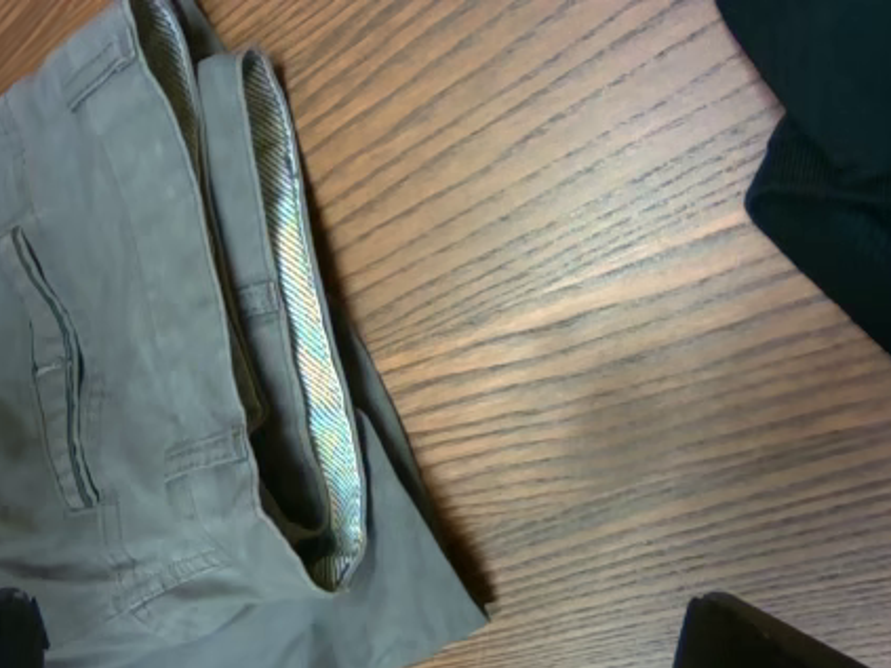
Could you tell me the side and height adjustment to line the gripper up with the black garment near (883, 203) in millimetres? A rough figure will do.
Answer:
Right by 135 mm, up by 39 mm.
how much left or right till im lined up with the grey shorts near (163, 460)
Measure in millimetres. A rough figure will do.
Answer:
Left by 78 mm.
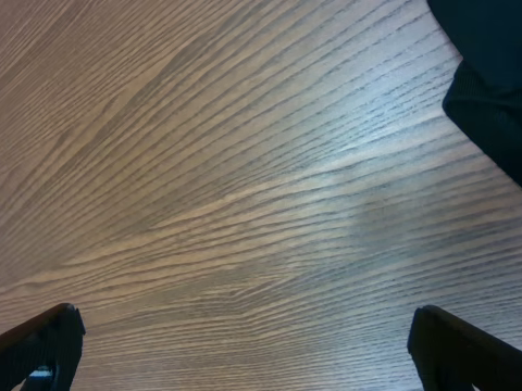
Could you tell me the side and height adjustment to line the gripper up with the black garment near (511, 103) in millimetres? A rough figure will do.
Answer:
Right by 134 mm, up by 39 mm.
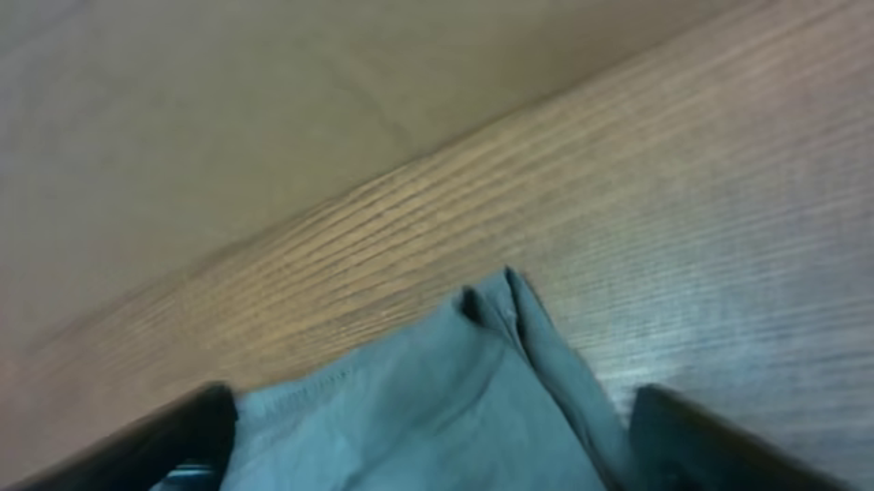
Could you tell me the side and height adjustment to line the gripper up with the grey fabric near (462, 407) in millimetres? A rough figure will do.
Answer:
Right by 12 mm, down by 66 mm.
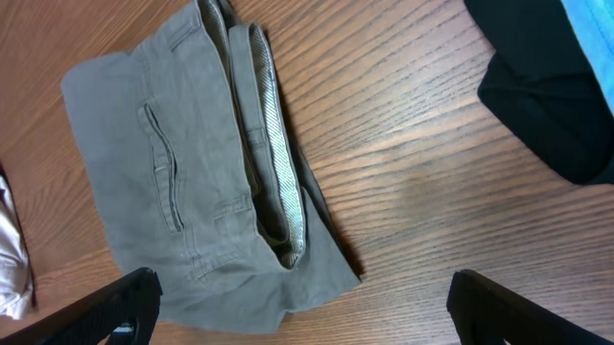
Could you tell me the side and height adjustment to line the gripper up with the grey fabric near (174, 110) in millimetres? A rough figure will do.
Answer:
Left by 125 mm, up by 1 mm.
